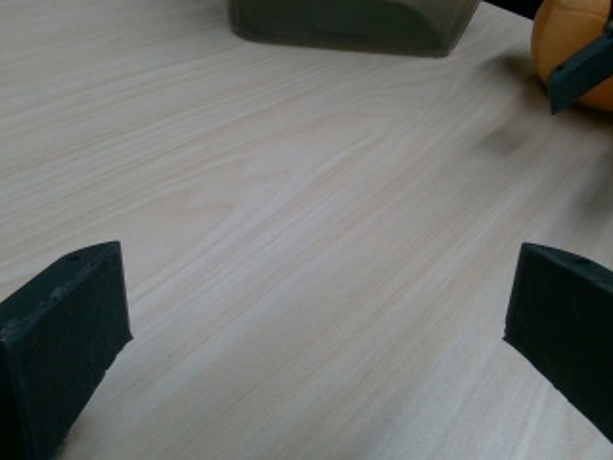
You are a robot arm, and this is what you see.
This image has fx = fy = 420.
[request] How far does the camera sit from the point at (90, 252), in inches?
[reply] It's 3.2 in away.
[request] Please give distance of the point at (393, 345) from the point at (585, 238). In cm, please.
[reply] Roughly 13.9 cm.
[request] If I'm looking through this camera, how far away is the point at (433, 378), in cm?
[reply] Close to 16.1 cm.
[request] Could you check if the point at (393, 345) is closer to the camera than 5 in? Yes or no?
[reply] no
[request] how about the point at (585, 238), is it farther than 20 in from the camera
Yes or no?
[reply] no
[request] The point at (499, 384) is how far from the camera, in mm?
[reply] It's about 164 mm away.
